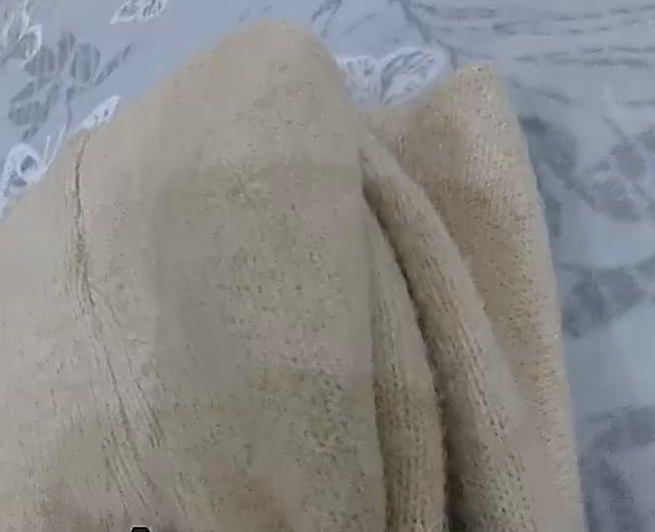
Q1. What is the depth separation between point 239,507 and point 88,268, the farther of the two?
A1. 5.2 cm

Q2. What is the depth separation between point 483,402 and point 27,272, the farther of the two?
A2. 6.7 cm

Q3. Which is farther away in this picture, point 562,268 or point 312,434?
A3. point 562,268

